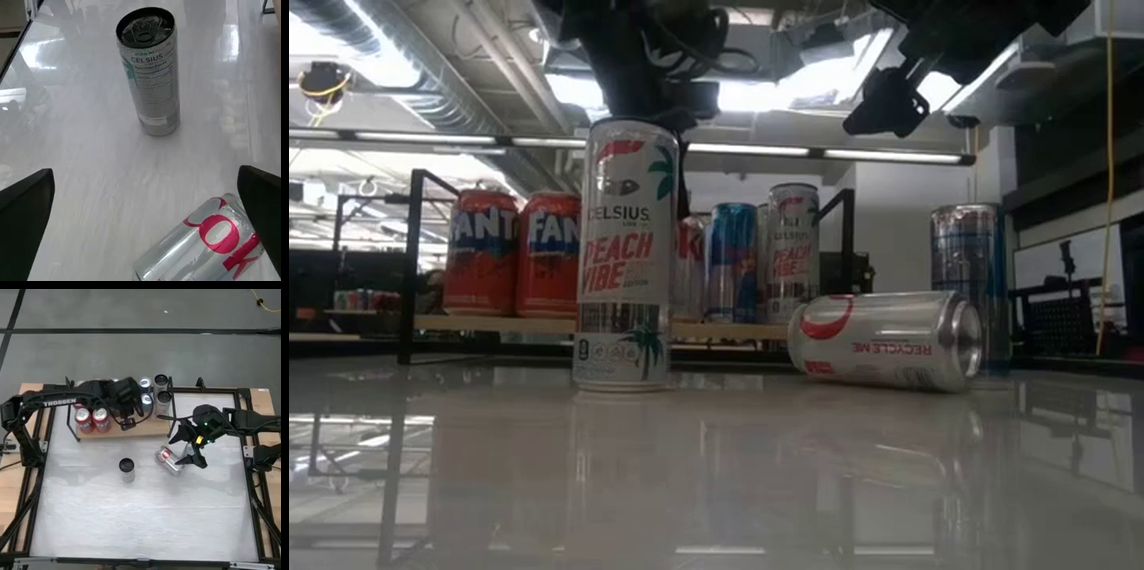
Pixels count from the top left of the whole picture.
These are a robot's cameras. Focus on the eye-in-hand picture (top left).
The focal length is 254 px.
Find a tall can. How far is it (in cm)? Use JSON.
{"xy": [151, 70], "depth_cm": 24.2}
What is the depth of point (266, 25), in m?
0.404
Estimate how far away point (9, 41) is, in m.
2.074
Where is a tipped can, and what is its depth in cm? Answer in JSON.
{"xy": [204, 242], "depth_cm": 21.2}
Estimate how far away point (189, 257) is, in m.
0.210
